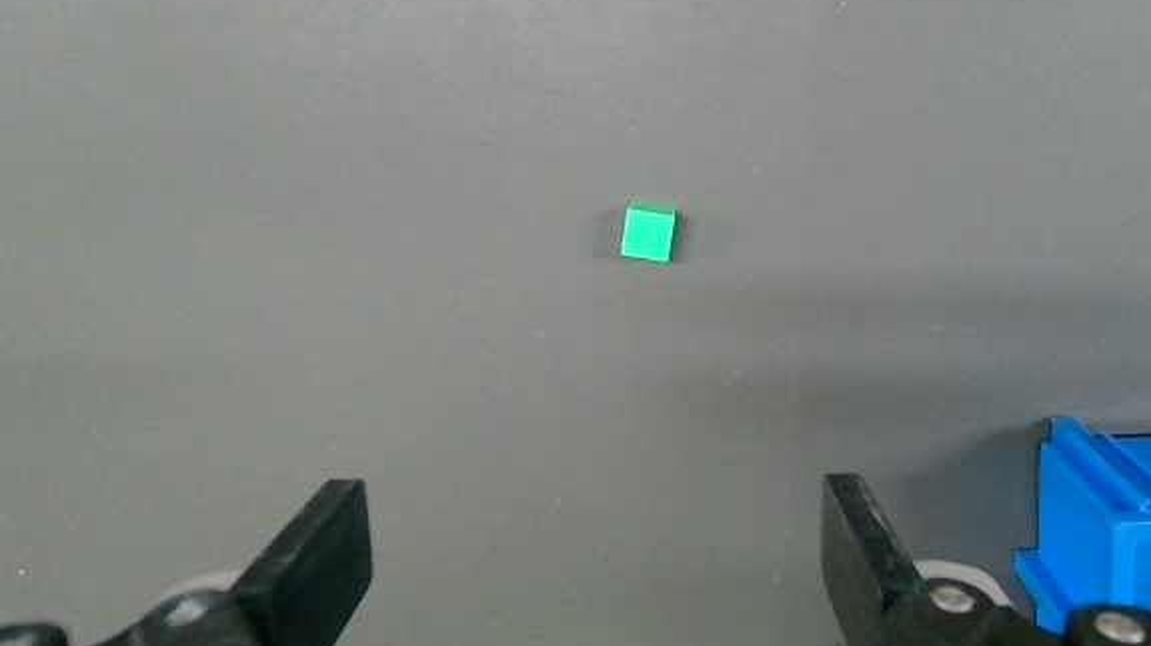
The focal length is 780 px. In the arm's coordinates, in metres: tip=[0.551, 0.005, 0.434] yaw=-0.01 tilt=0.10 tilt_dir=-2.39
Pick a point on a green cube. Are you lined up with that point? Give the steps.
Green cube: at (647, 225)
Going straight down, the gripper lands at: (672, 232)
Offset right in the picture: about -0.018 m
Offset up in the picture: about 0.006 m
Picture right, in the arm's axes = (cos(yaw), sin(yaw)) = (cos(-0.01), sin(-0.01)) = (1.000, -0.010)
Picture up, in the arm's axes = (-sin(yaw), cos(yaw)) = (0.010, 1.000)
Move = offset right * picture right + offset up * picture up = -0.018 * (1.000, -0.010) + 0.006 * (0.010, 1.000) = (-0.018, 0.006) m
New position = tip + move = (0.551, 0.005) + (-0.018, 0.006) = (0.533, 0.011) m
Length of the move = sqrt((-0.018)^2 + 0.006^2) = 0.019 m
Lined up (within 0.02 m)? 0.019 < 0.02, so yes
